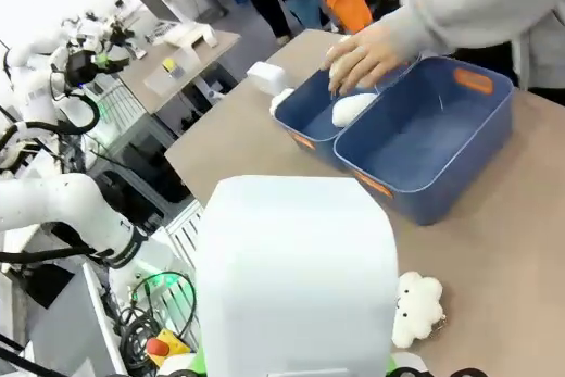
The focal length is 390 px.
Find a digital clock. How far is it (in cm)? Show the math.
Location: (299, 284)
Endpoints: (200, 323), (391, 323)
Size in pixels = 391 - 200 = 191 px
Physical size: about 4.7 cm
Depth = focal length * physical size / size in pixels = 390 * 4.7 / 191 = 9.6 cm
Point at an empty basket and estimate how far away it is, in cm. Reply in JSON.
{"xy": [440, 201], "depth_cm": 53.1}
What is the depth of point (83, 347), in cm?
98.5
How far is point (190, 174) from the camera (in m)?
0.984
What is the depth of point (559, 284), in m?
0.418
